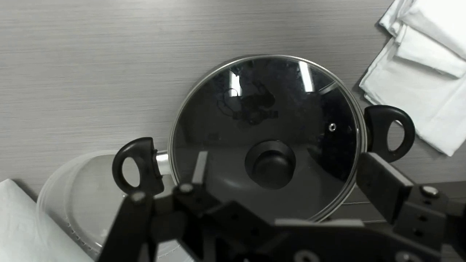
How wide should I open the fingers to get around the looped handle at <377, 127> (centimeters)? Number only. 5.3
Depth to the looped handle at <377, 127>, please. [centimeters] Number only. 32.6
